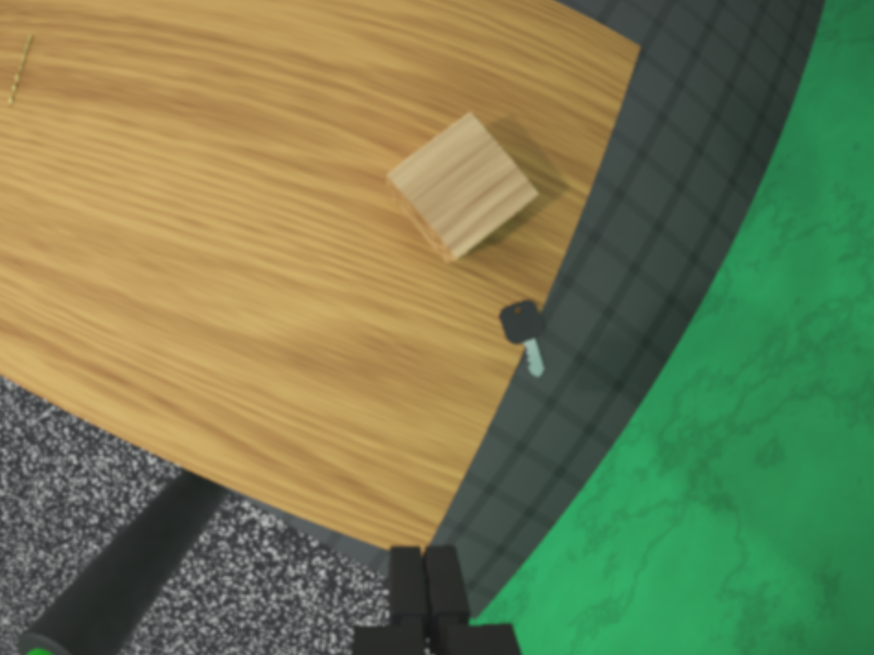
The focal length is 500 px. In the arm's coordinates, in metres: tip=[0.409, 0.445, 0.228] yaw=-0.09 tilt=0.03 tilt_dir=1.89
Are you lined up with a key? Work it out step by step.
Key: pixel (523, 330)
Where the gripper would land: (406, 415)
Offset right in the picture ≈ 0.069 m
Offset up in the picture ≈ 0.053 m
Picture right, in the arm's axes = (cos(yaw), sin(yaw)) = (cos(-0.09), sin(-0.09)) = (0.996, -0.090)
Picture up, in the arm's axes = (-sin(yaw), cos(yaw)) = (0.090, 0.996)
Move = offset right · picture right + offset up · picture up = 0.069 · (0.996, -0.090) + 0.053 · (0.090, 0.996) = (0.073, 0.047) m
Target = tip + move = (0.409, 0.445) + (0.073, 0.047) = (0.482, 0.492) m
Length of the move = √(0.073² + 0.047²) = 0.087 m
Lined up (within 0.02 m)? 0.087 ≥ 0.02, so no
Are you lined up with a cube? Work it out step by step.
Cube: pixel (460, 188)
Where the gripper would land: (406, 415)
Offset right in the picture ≈ 0.023 m
Offset up in the picture ≈ 0.127 m
Picture right, in the arm's axes = (cos(yaw), sin(yaw)) = (cos(-0.09), sin(-0.09)) = (0.996, -0.090)
Picture up, in the arm's axes = (-sin(yaw), cos(yaw)) = (0.090, 0.996)
Move = offset right · picture right + offset up · picture up = 0.023 · (0.996, -0.090) + 0.127 · (0.090, 0.996) = (0.034, 0.124) m
Target = tip + move = (0.409, 0.445) + (0.034, 0.124) = (0.443, 0.569) m
Length of the move = √(0.034² + 0.124²) = 0.129 m
Lined up (within 0.02 m)? 0.129 ≥ 0.02, so no
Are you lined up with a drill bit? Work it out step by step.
Drill bit: pixel (21, 68)
Where the gripper would land: (406, 415)
Offset right in the picture ≈ -0.286 m
Offset up in the picture ≈ 0.260 m
Picture right, in the arm's axes = (cos(yaw), sin(yaw)) = (cos(-0.09), sin(-0.09)) = (0.996, -0.090)
Picture up, in the arm's axes = (-sin(yaw), cos(yaw)) = (0.090, 0.996)
Move = offset right · picture right + offset up · picture up = -0.286 · (0.996, -0.090) + 0.260 · (0.090, 0.996) = (-0.261, 0.285) m
Target = tip + move = (0.409, 0.445) + (-0.261, 0.285) = (0.148, 0.730) m
Length of the move = √((-0.261)² + 0.285²) = 0.386 m
Lined up (within 0.02 m)? 0.386 ≥ 0.02, so no
